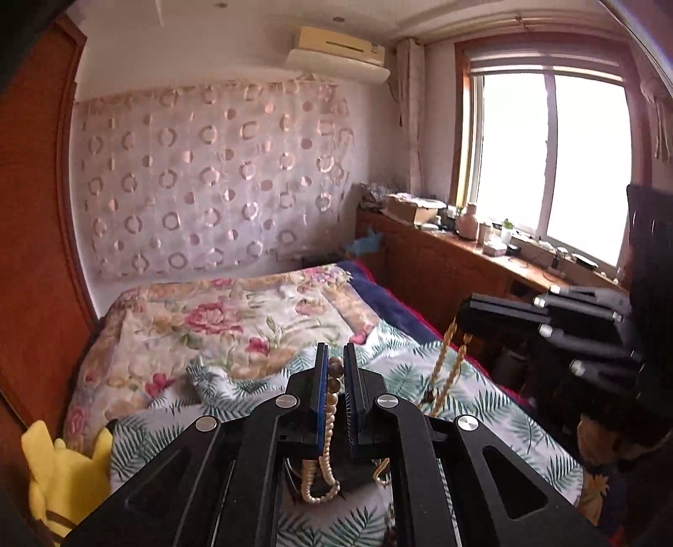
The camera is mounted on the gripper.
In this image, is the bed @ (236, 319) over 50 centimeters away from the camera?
Yes
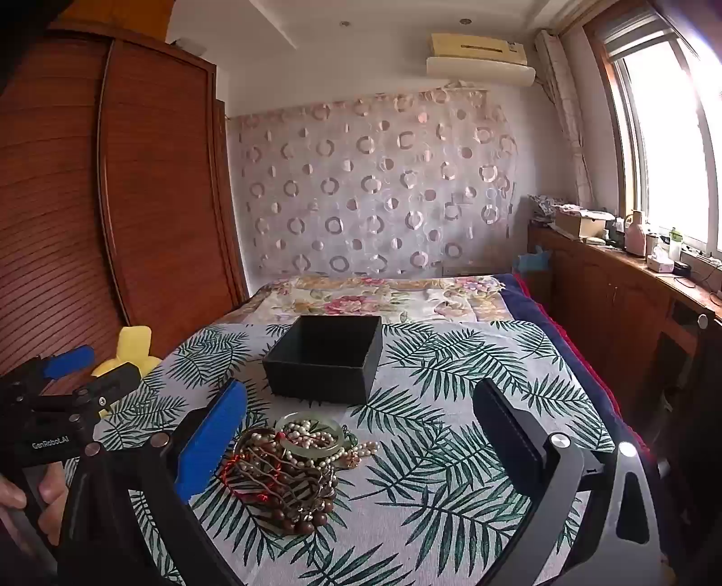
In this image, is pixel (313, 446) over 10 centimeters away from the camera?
Yes
